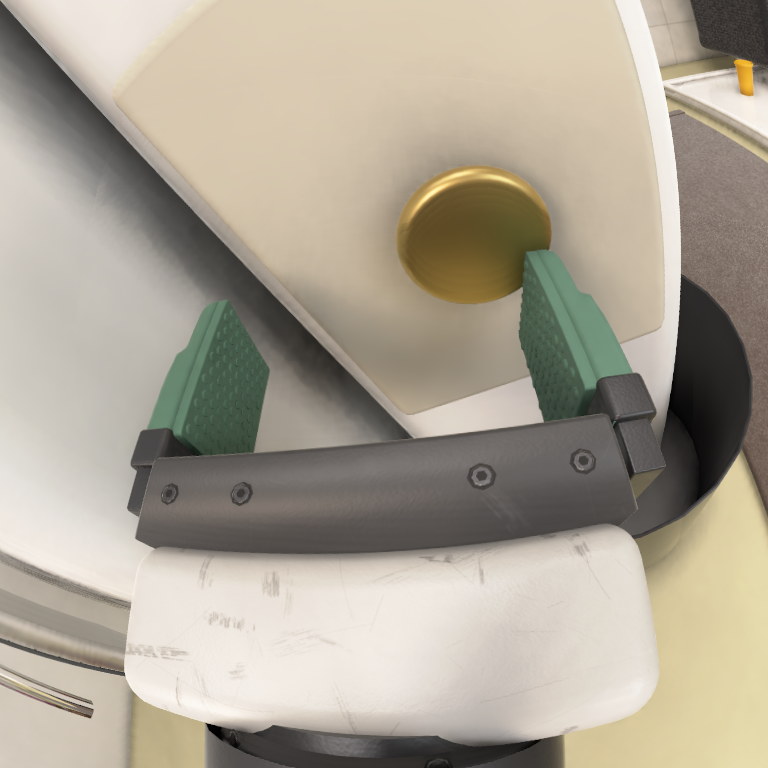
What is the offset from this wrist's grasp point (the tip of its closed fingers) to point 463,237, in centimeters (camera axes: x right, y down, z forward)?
(2.4, -1.9, -2.4)

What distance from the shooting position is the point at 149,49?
0.07 m

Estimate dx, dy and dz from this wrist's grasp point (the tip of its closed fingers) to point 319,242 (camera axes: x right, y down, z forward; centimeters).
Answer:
(-2.3, -2.9, 0.8)

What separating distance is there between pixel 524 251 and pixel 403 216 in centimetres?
3.8

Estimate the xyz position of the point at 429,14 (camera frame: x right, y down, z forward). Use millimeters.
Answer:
(13, -103, 75)

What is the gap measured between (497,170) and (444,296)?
0.04 metres

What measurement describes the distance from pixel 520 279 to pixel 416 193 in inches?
1.71

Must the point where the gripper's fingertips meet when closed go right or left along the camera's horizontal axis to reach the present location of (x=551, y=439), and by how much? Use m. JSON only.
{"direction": "right", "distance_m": 0.030}

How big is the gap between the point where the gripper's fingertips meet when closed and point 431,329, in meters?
0.05

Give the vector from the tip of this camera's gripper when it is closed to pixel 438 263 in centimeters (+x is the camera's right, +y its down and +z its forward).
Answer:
(1.7, -1.3, -1.6)

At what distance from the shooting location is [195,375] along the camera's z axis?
101 millimetres

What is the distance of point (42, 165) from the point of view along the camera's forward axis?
0.12 metres

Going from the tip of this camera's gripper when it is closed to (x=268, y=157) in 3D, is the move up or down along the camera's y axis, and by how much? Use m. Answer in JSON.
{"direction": "up", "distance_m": 0.051}

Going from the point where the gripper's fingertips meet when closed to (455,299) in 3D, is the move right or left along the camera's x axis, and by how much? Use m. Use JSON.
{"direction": "right", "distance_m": 0.024}

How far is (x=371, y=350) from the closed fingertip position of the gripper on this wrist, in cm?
5.4

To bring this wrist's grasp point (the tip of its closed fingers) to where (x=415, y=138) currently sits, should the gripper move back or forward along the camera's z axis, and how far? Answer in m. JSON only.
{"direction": "back", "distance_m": 0.023}

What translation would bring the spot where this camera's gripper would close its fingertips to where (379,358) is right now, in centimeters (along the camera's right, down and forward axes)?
(-0.1, 1.1, 5.8)

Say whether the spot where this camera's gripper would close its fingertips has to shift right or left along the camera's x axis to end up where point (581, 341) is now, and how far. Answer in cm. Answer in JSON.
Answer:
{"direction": "right", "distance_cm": 4.7}

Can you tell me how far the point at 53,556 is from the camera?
118 millimetres

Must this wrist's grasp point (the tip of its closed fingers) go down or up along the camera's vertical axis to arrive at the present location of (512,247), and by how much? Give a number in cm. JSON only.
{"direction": "up", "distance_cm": 1.8}
